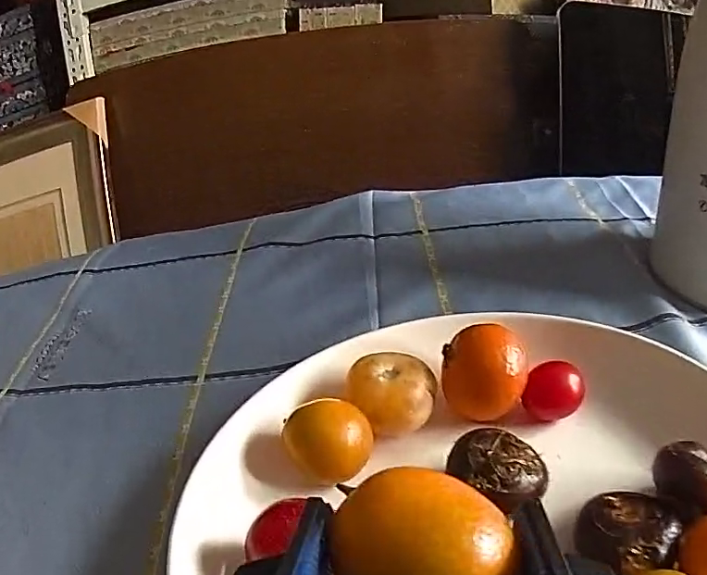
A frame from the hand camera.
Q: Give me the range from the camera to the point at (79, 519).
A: Around 9.5in.
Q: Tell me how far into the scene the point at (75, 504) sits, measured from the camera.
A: That's 9.9in.
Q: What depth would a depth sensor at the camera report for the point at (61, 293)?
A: Looks like 18.3in.
